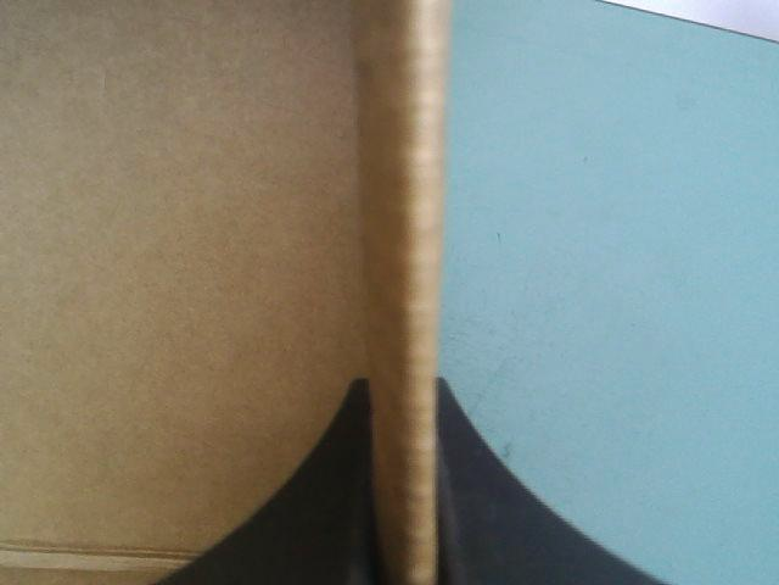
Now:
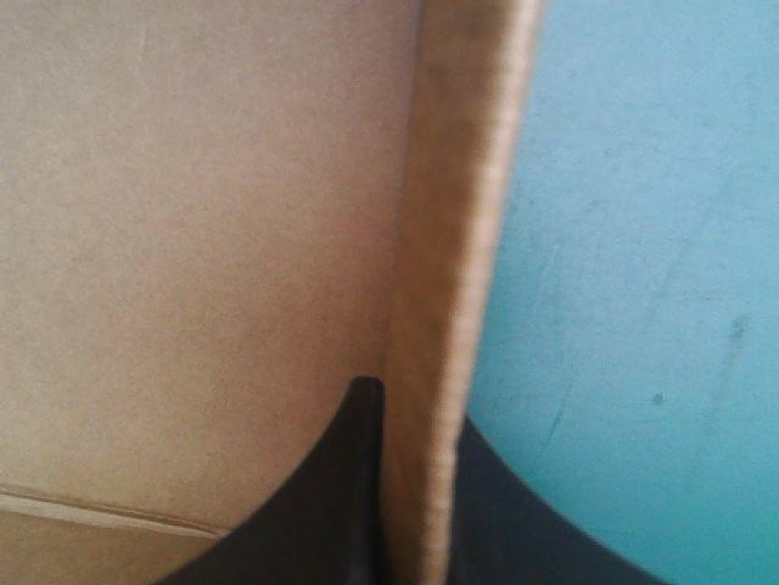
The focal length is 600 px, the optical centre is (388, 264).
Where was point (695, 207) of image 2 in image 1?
[480, 369]
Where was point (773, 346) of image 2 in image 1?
[522, 456]
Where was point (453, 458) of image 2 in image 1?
on the gripper
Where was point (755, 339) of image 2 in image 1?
[511, 450]
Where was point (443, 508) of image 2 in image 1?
on the gripper
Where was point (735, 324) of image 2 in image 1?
[500, 440]
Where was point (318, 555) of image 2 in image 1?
on the gripper
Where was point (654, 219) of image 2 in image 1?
[457, 373]
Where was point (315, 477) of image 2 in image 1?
on the gripper
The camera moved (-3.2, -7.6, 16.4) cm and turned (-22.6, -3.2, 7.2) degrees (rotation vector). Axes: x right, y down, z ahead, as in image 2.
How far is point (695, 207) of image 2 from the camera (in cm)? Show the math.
Match in image 1: (480, 369)
Lens distortion: small
Corrected for the turn = (480, 369) rotated by (22.6, 3.2, -7.2) degrees = (514, 114)
Parallax in x = 514 - 695 = -181 px
Pixels from centre = 514 - 388 = 126 px
Depth = (focal length * move right - pixels from centre * move ahead) / parallax = (600 * (-3.2) - 126 * 16.4) / (-181) = (-1920 - 2066.4) / (-181) = -3986.4 / (-181) = 22.0 cm
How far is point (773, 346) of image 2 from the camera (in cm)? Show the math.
Match in image 1: (522, 456)
Lens distortion: small
Corrected for the turn = (522, 456) rotated by (22.6, 3.2, -7.2) degrees = (560, 195)
Parallax in x = 560 - 773 = -213 px
Pixels from centre = 560 - 388 = 172 px
Depth = (focal length * move right - pixels from centre * move ahead) / parallax = (600 * (-3.2) - 172 * 16.4) / (-213) = (-1920 - 2820.8) / (-213) = -4740.8 / (-213) = 22.3 cm
